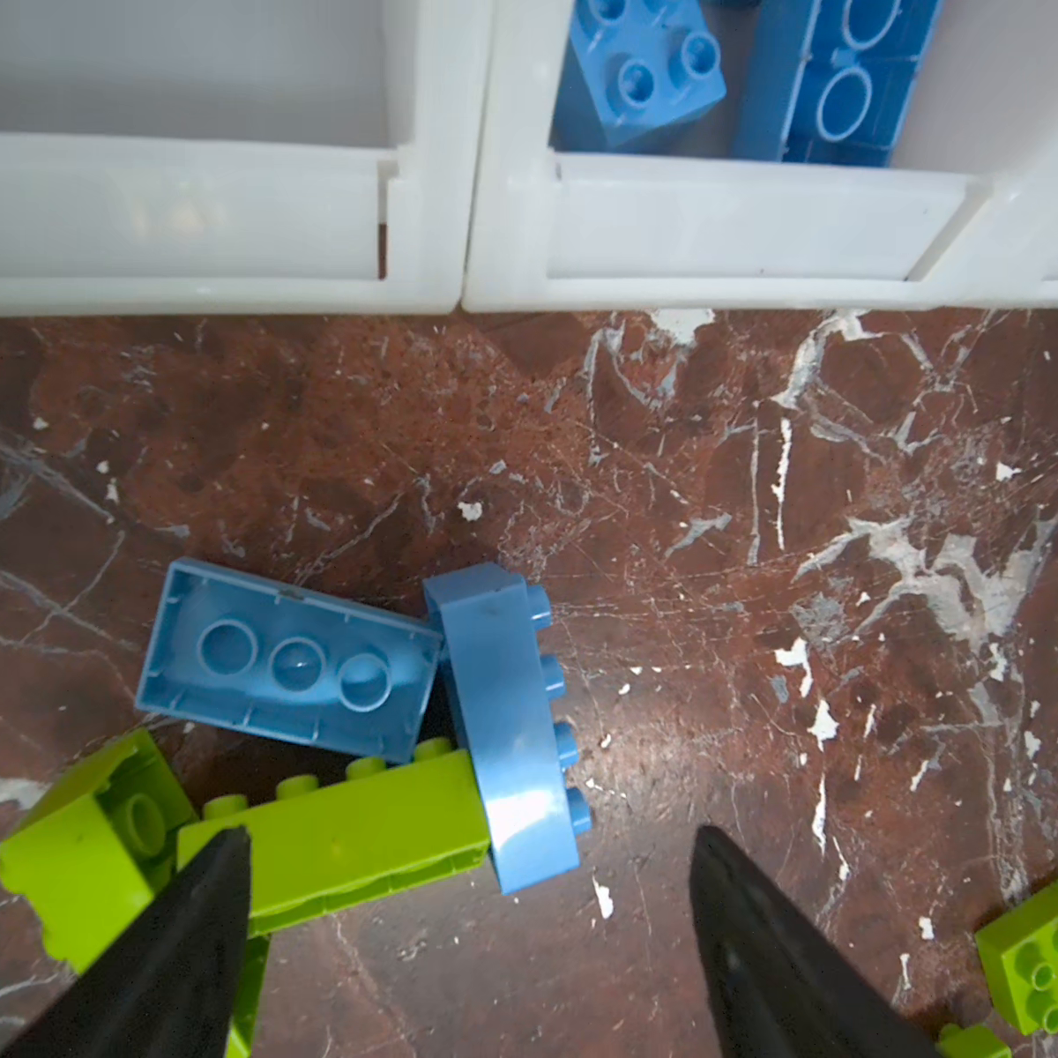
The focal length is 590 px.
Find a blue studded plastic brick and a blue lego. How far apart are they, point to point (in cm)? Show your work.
Blue studded plastic brick: at (286, 663), depth ~ 14.2 cm
Blue lego: at (838, 53), depth ~ 13.1 cm
Offset in the image plane ~ 17.9 cm
Depth offset = 14.2 - 13.1 = 1.1 cm
Straight-line distance = sqrt(offset in the image plane**2 + depth offset**2) = sqrt(17.9**2 + 1.1**2) = 17.9 cm
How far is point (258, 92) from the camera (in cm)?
13.5
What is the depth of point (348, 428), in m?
0.148
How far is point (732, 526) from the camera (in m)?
0.170
